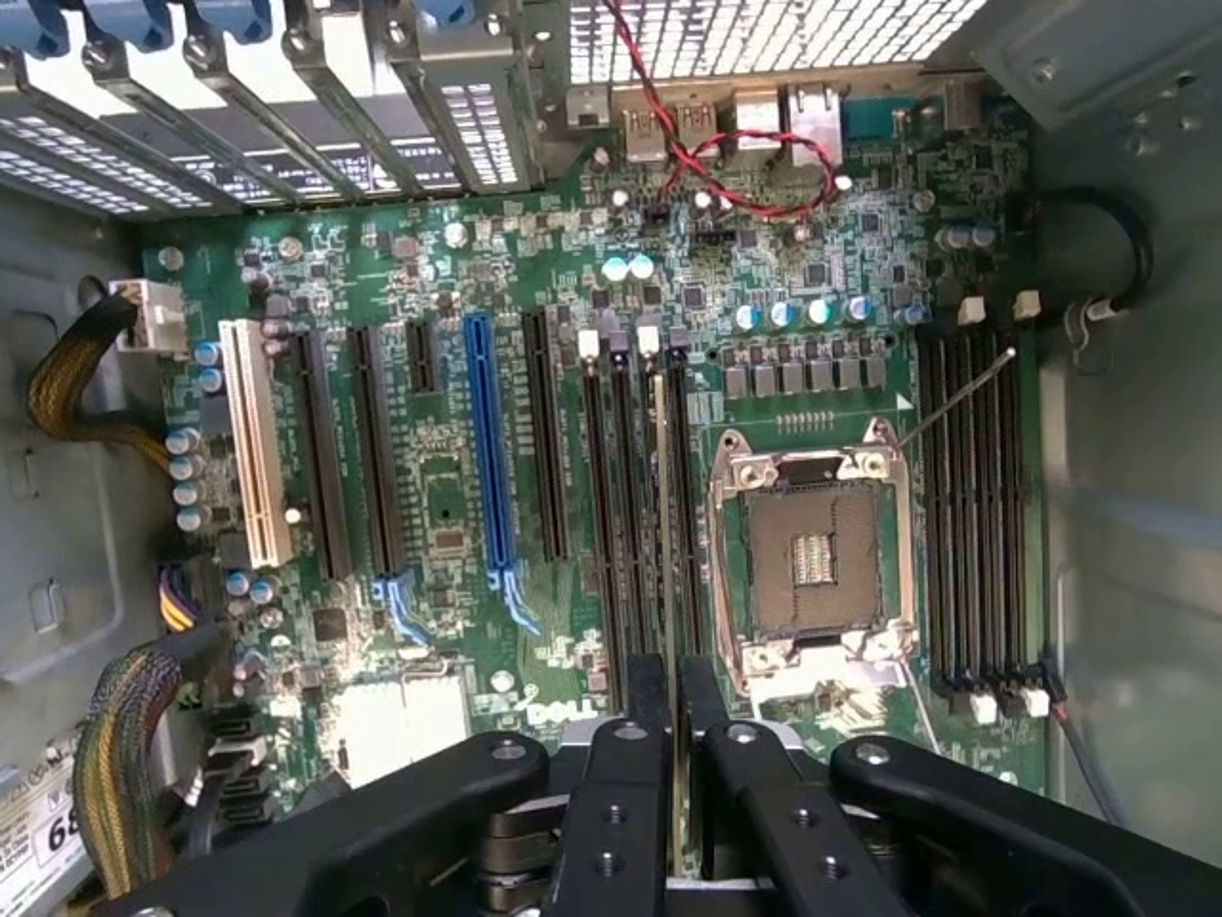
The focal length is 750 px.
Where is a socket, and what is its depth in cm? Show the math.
Position in the image: (814, 554)
Edges: (812, 487), (818, 638)
Span in pixels = √((818 - 812)² + (638 - 487)²) = 151 px
True span ≈ 5.8 cm
Depth = focal length × true span / span in pixels = 750 × 5.8 / 151 = 28.8 cm
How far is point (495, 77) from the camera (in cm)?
17.1
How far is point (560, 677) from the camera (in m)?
0.288
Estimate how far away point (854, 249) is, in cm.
27.7
